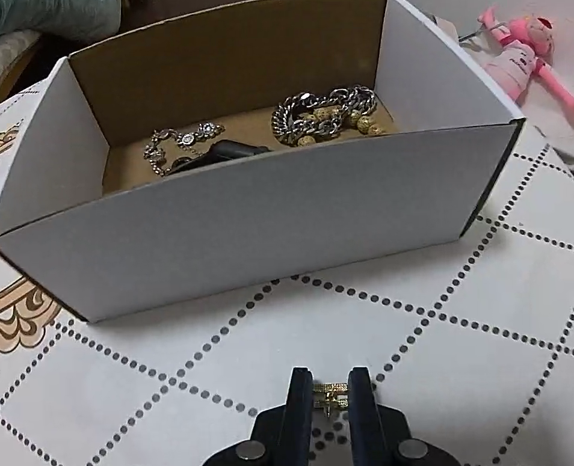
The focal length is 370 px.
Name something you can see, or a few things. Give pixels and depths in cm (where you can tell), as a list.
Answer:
- thinner silver chain (180,144)
- small gold earring (331,394): 12.1 cm
- white cardboard box (240,228): 11.6 cm
- silver chain bracelet (325,110)

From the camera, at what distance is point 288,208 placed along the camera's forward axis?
113 millimetres

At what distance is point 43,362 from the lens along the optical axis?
0.136 metres

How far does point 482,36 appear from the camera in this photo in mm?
659

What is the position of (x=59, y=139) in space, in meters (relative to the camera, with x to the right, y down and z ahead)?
(-0.105, -0.046, 0.144)

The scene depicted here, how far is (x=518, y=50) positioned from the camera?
564mm

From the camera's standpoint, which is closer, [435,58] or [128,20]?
[435,58]

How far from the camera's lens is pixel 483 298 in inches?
5.44

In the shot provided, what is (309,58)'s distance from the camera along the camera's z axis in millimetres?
192

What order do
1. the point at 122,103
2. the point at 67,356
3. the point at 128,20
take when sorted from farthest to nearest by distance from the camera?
the point at 128,20 > the point at 122,103 > the point at 67,356

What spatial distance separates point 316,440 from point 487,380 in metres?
0.070

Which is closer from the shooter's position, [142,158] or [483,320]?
[483,320]

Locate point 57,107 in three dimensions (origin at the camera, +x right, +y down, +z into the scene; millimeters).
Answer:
(-108, -62, 143)

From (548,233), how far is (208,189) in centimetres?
16.3

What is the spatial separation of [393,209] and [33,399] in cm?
17.4

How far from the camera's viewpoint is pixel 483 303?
13.7cm

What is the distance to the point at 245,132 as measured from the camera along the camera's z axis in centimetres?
20.1

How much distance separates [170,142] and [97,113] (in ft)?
0.161
